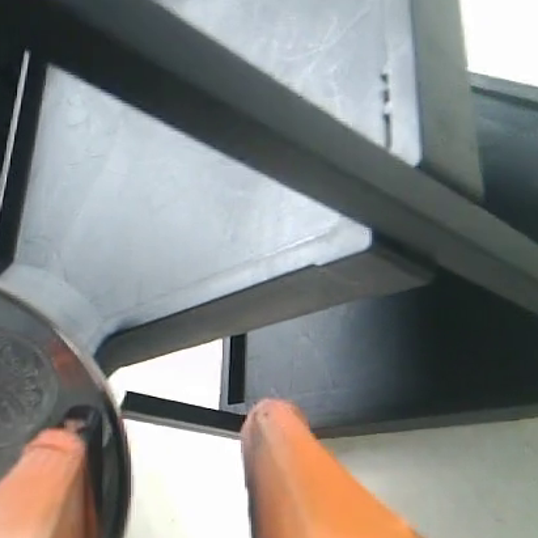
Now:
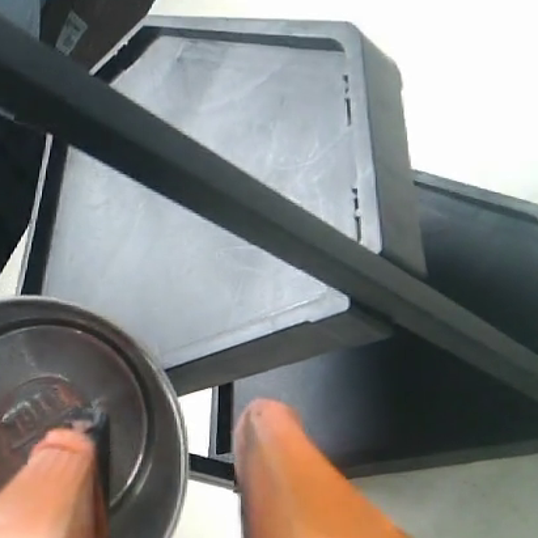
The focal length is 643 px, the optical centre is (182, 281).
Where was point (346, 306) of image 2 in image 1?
[366, 244]
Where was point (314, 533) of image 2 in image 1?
on the gripper
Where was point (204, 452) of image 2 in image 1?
[215, 403]
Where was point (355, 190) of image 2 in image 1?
[385, 77]
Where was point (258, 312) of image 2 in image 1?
[252, 252]
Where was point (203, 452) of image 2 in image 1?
[213, 403]
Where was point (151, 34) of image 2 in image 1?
out of view
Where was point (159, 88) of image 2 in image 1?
out of view
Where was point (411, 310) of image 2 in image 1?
[462, 247]
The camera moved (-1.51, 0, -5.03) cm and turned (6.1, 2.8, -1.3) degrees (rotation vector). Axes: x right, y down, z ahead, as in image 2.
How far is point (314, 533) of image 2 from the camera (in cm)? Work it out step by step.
Match in image 1: it moves with the camera, so can't triangulate
Depth by eye ≈ 7.6 cm
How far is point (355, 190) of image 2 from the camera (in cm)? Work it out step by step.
Match in image 1: (385, 77)
Lens distortion: small
Without the rotation = (385, 77) rotated by (-6.1, -2.8, 1.3) degrees = (350, 157)
Parallax in y = 157 − 190 = -33 px
Pixels from centre = 157 − 281 = -124 px
Depth = (focal length × move down − pixels from centre × move ahead) / parallax = (643 × 0 − (-124) × (-5.03)) / (-33) = (0 − 623.72) / (-33) = -623.72 / (-33) = 18.9 cm
